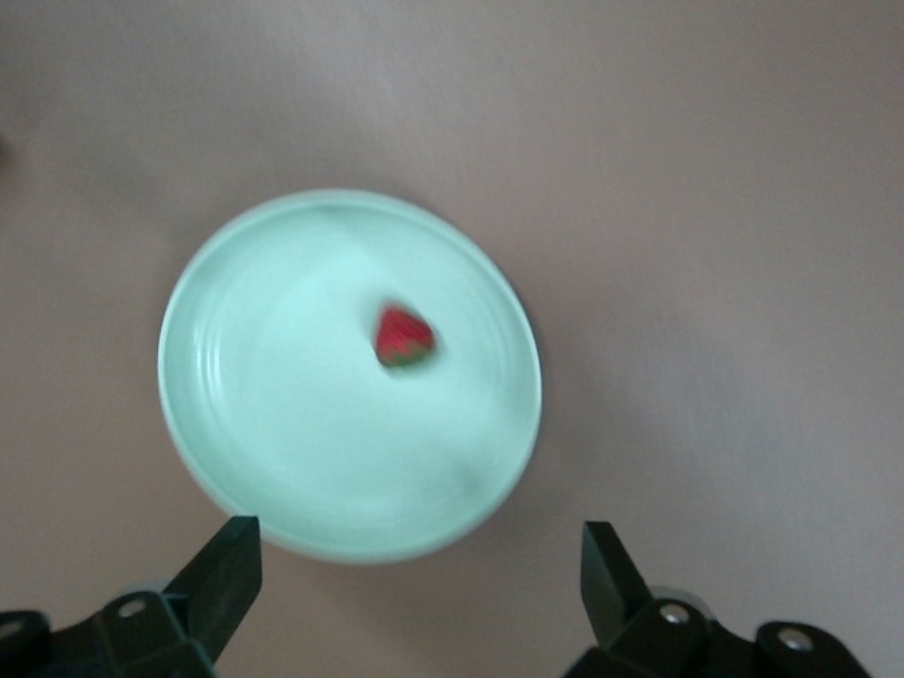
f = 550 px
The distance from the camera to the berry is 28.1 cm.
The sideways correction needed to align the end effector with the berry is 1.6 cm to the left.
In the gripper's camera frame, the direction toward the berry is up.
